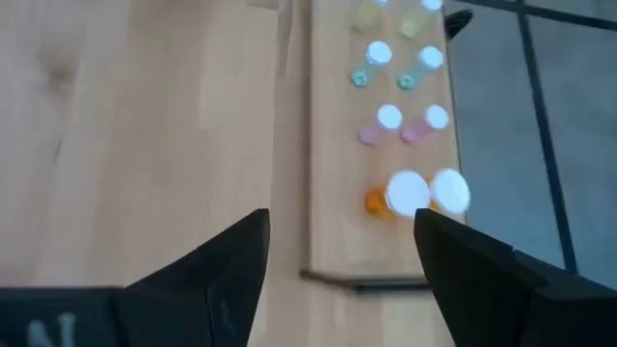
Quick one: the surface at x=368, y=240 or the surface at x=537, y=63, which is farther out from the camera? The surface at x=537, y=63, I'd say.
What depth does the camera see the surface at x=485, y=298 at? I'd say 0.067 meters.
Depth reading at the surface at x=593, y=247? Looks like 1.487 meters.
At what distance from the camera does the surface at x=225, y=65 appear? 0.404 meters from the camera.
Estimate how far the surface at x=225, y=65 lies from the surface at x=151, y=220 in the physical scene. About 0.212 meters.
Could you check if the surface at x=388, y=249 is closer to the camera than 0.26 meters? No.
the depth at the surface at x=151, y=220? Roughly 0.344 meters.
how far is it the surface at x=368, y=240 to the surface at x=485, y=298 Around 0.287 meters, point to point.
